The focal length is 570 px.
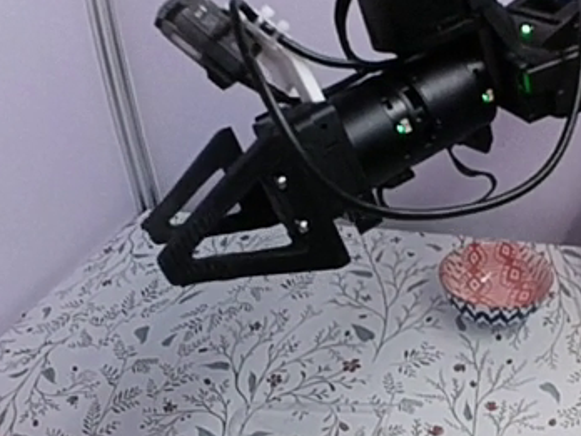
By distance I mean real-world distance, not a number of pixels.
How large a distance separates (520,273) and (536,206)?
7.12 inches

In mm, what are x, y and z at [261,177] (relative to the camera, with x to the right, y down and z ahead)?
(-12, -16, 232)

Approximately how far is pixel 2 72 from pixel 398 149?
59.6cm

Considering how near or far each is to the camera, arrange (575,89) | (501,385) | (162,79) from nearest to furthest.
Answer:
(575,89)
(501,385)
(162,79)

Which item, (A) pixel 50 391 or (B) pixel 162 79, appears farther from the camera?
(B) pixel 162 79

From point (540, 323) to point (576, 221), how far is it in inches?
8.98

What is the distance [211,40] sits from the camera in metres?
0.26

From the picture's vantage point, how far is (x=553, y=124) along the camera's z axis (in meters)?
0.65

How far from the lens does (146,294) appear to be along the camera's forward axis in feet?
2.30

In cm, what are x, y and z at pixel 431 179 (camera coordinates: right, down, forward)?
(18.9, -5.3, 74.9)

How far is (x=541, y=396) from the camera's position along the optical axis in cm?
45.5

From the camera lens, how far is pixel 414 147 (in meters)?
0.29

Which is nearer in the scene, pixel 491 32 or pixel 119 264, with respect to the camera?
pixel 491 32

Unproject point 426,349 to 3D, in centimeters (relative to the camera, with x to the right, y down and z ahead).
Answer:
(13.3, 12.9, 53.6)

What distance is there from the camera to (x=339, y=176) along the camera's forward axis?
0.812ft

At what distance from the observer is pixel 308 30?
2.371ft

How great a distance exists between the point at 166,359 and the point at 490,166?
18.36 inches

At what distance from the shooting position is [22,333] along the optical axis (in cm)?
66.3

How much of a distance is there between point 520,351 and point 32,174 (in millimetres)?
647

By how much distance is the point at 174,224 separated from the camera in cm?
32.5

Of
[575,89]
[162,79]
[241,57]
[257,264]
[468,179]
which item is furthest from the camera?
[162,79]

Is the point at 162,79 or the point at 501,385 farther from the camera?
the point at 162,79

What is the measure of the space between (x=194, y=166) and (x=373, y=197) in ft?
0.40
